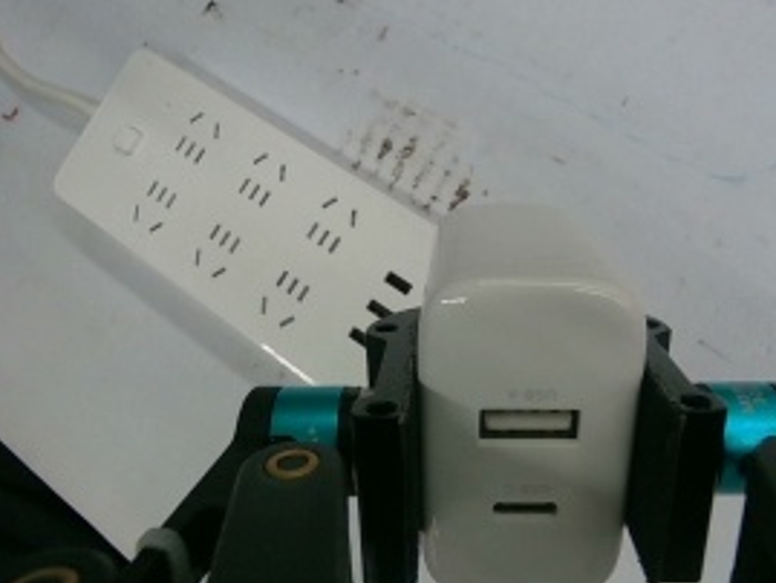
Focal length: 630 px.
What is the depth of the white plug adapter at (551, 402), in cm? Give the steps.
True span ≈ 3.0 cm
Endpoints: (422, 402), (636, 402)
Span in the image = 636 − 422 = 214 px
Depth = focal length × true span / span in the image = 630 × 3.0 / 214 = 8.8 cm
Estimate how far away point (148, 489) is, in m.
0.31
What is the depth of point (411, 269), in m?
0.26
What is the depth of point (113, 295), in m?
0.33
